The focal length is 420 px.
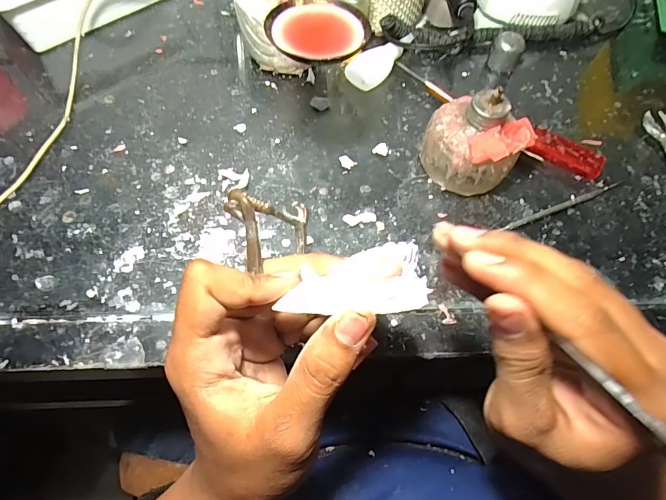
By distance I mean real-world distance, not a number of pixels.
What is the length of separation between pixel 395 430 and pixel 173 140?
30.9 centimetres

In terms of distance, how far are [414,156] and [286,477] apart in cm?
27.7

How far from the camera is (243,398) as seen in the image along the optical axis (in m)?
0.195

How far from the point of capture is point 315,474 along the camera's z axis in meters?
0.290

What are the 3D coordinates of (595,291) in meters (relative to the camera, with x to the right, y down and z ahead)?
(0.105, 0.016, 0.169)

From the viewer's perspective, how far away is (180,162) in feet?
1.179

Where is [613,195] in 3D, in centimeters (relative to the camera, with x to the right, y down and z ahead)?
(24.1, -4.6, 36.3)

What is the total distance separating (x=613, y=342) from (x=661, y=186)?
29.5cm

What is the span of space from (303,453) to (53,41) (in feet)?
1.482

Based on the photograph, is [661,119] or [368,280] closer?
[368,280]

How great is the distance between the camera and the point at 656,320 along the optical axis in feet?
1.037

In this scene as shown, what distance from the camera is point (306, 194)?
0.351 meters

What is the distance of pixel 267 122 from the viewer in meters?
0.385

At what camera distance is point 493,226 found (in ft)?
1.141

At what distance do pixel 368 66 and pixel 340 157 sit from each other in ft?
0.344

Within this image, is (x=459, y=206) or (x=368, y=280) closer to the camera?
(x=368, y=280)

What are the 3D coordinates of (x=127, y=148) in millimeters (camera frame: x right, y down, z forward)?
(-176, -87, 363)

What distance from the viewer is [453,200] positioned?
35.6cm

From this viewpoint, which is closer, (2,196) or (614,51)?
(2,196)

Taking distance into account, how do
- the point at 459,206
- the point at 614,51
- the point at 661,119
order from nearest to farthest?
the point at 459,206 → the point at 661,119 → the point at 614,51

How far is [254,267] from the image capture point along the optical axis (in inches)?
8.58

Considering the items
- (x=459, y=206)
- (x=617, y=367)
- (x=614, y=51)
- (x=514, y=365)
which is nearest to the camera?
(x=617, y=367)

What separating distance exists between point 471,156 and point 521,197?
0.073 meters
